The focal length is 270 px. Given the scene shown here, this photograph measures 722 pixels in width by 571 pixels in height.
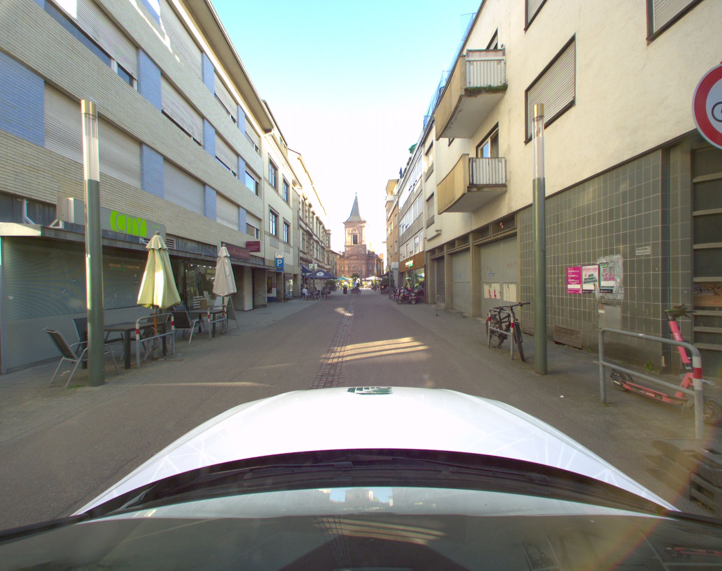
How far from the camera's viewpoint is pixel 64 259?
589 cm

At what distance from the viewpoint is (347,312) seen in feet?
51.3

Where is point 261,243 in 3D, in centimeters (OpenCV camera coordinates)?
(-697, -265, 1801)

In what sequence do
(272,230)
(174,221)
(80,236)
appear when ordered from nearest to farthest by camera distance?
(80,236) < (174,221) < (272,230)

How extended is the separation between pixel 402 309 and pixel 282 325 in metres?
8.29

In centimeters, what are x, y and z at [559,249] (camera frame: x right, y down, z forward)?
(469, -81, 656)

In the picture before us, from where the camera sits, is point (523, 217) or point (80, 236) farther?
point (523, 217)

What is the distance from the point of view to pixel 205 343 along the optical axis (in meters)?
7.37

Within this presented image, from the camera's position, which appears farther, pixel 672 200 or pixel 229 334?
pixel 229 334

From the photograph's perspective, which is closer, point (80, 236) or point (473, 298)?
point (80, 236)

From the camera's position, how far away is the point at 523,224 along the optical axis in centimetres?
798

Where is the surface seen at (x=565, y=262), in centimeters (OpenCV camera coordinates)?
(472, -49, 638)

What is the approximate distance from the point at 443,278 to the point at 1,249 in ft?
55.5

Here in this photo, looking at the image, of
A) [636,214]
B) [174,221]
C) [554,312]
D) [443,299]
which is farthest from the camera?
[443,299]

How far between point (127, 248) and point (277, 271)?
14.8 meters

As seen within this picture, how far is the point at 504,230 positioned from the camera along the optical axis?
9.09 m

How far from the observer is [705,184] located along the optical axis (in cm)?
414

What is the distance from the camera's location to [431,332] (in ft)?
27.8

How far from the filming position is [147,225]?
7.28 meters

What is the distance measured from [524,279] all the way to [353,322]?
6423 millimetres

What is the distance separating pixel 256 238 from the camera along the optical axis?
58.4 ft

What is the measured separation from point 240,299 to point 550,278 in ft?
47.3

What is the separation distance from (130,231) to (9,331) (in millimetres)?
2906
